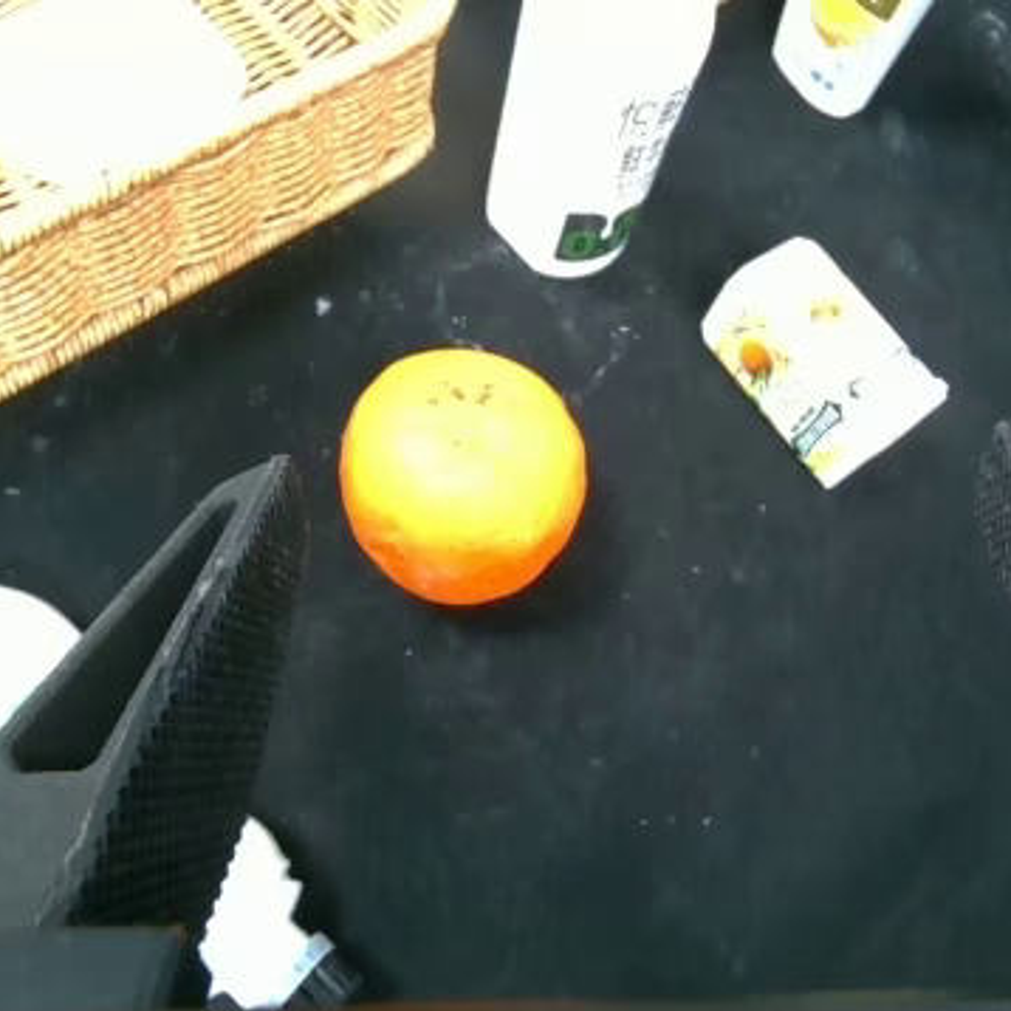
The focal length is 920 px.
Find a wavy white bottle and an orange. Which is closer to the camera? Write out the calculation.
Wavy white bottle: at (605, 60), depth ≈ 26.7 cm
Orange: at (461, 447), depth ≈ 24.2 cm
Comparison: 24.2 < 26.7
Answer: orange
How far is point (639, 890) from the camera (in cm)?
27.4
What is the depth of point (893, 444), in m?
0.355
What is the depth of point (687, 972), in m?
0.267
